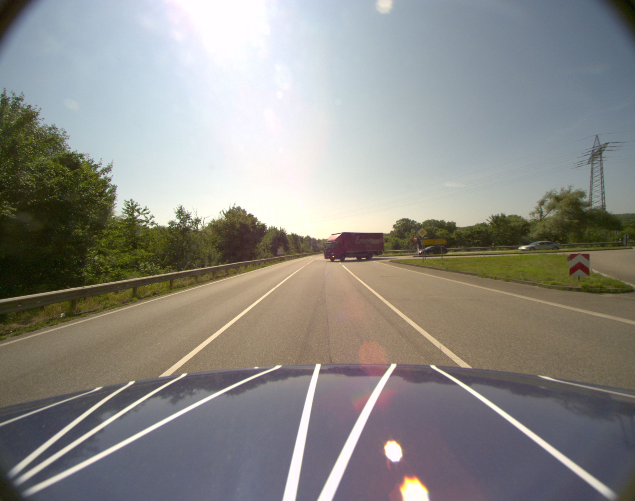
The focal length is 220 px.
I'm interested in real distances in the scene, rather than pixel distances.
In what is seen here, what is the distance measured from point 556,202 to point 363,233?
4614cm

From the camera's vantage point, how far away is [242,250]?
3612 cm

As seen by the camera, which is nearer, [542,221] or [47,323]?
[47,323]

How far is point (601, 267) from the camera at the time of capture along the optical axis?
12879mm

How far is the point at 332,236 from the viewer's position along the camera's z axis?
2973 centimetres

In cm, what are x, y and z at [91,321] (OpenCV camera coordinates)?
(-591, 177, 580)

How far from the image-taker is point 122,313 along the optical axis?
21.1ft

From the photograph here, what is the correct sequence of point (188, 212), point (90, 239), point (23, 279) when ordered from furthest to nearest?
point (188, 212) → point (90, 239) → point (23, 279)

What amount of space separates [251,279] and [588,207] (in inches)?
2567

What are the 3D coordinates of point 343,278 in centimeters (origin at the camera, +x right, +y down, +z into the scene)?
(139, 145, 1243)

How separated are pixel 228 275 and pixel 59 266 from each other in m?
8.06

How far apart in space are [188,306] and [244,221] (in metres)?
23.6

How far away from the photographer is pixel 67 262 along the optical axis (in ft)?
28.2

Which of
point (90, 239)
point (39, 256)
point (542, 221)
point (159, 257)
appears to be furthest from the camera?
point (542, 221)

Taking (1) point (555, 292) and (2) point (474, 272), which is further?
(2) point (474, 272)

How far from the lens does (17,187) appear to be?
727 cm

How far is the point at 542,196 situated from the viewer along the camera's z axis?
4992 centimetres

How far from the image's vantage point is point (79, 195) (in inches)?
333

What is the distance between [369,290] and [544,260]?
53.5 ft

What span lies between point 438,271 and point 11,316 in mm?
16827

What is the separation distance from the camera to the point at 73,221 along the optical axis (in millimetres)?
8889

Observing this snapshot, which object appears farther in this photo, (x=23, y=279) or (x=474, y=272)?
(x=474, y=272)

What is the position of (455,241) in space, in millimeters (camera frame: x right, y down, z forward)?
(29410, -2392, 47952)
